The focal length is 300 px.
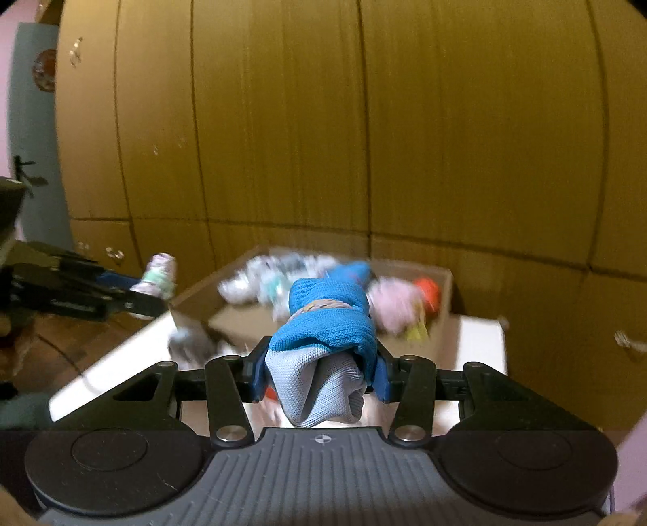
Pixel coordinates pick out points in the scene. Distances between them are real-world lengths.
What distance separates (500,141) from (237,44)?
0.44 meters

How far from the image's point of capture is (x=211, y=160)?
503mm

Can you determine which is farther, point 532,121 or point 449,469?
point 532,121

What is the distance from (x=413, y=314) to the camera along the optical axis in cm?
34.3

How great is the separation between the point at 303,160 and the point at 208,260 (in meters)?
0.32

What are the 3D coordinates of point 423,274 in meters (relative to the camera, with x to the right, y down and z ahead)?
(0.140, -0.009, 0.422)

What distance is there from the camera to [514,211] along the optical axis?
1.102 feet

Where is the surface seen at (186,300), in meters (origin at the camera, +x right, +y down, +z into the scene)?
(-0.188, 0.026, 0.371)

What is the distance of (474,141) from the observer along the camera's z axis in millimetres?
320

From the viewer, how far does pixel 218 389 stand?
0.08 metres

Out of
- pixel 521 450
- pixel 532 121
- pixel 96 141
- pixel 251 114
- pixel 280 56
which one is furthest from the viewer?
pixel 96 141

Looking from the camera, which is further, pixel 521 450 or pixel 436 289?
pixel 436 289

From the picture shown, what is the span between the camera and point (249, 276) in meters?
0.43

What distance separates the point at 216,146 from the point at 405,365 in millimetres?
526

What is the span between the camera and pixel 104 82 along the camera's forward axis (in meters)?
0.53

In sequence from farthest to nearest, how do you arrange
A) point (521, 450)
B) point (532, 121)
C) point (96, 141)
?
point (96, 141)
point (532, 121)
point (521, 450)

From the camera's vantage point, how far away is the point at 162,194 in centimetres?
59.6

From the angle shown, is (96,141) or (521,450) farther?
(96,141)

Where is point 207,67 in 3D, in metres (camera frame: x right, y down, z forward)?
(-0.218, -0.388, 0.416)

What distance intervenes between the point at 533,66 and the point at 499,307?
1.143ft

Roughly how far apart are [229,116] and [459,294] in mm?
475

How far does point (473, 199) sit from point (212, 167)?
0.45 meters

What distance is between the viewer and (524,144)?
0.957ft
